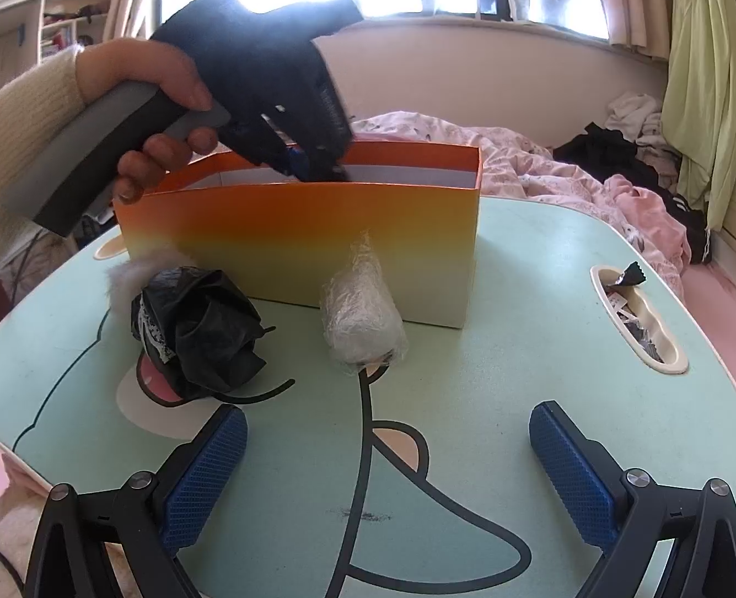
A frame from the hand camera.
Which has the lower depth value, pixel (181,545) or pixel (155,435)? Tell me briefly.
Pixel (181,545) sits closer.
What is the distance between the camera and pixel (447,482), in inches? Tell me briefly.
Roughly 3.8 inches from the viewpoint.
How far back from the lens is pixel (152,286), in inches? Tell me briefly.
I'd say 5.0 inches.
